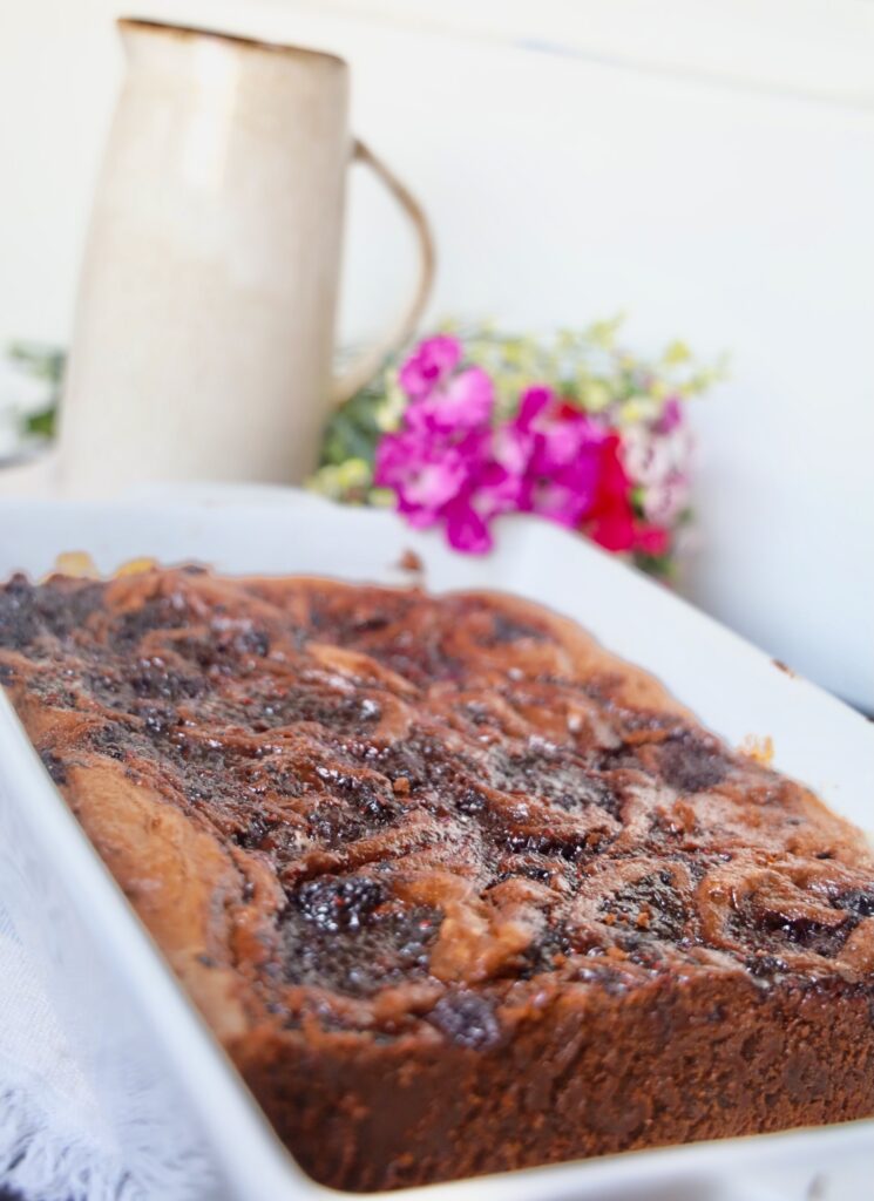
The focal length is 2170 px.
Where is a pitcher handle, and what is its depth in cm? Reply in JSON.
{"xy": [418, 297], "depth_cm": 104.7}
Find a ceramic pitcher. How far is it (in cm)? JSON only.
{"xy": [217, 264], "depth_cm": 98.1}
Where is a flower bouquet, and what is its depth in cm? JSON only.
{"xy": [524, 440], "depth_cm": 92.9}
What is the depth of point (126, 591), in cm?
82.6
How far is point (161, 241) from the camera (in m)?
0.983
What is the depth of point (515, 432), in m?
0.929
